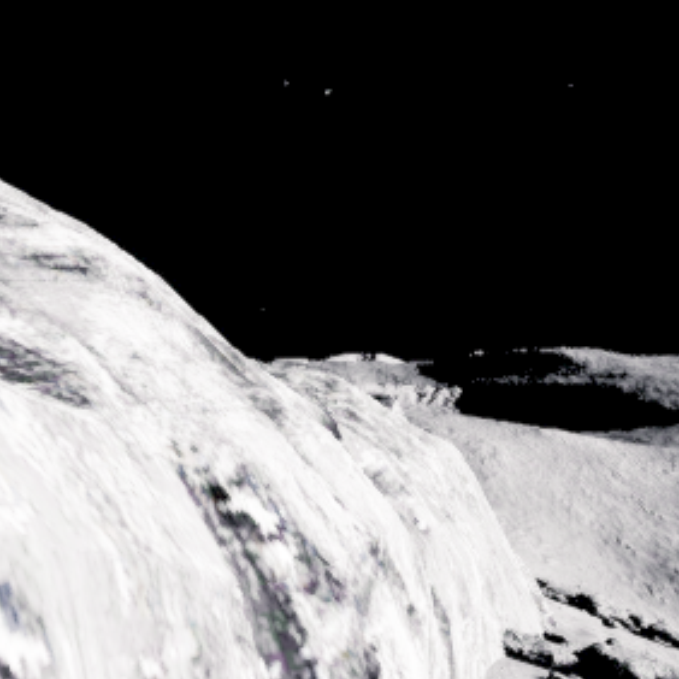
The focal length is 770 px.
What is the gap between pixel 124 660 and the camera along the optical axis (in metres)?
2.71

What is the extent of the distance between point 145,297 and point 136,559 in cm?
272

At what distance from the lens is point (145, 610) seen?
2890 mm

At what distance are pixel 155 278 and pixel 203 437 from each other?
7.64 feet

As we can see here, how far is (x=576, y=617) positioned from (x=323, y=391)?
12332 millimetres

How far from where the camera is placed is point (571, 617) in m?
19.4

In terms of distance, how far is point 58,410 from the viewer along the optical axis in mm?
3264

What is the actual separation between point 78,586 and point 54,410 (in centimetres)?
83

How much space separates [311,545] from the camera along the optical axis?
13.9 ft

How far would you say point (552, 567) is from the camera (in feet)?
196

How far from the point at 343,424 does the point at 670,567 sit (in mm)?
67023

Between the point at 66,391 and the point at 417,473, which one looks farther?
the point at 417,473

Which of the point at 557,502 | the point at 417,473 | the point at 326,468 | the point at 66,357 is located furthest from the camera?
the point at 557,502

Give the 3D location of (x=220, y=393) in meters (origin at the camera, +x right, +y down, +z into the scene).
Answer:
(-0.64, 0.27, 4.79)

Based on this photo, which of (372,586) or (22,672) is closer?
(22,672)

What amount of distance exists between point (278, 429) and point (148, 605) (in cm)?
202

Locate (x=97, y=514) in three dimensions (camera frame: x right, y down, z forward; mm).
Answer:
(-772, 548, 2943)

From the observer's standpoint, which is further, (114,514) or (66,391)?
(66,391)

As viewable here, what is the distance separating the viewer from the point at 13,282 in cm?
456

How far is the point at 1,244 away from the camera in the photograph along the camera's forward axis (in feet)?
16.0

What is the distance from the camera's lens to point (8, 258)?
4.76 metres

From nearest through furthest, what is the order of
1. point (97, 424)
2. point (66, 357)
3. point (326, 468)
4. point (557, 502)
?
point (97, 424)
point (66, 357)
point (326, 468)
point (557, 502)

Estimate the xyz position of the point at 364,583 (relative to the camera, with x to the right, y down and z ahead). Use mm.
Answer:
(185, 1238, 4392)
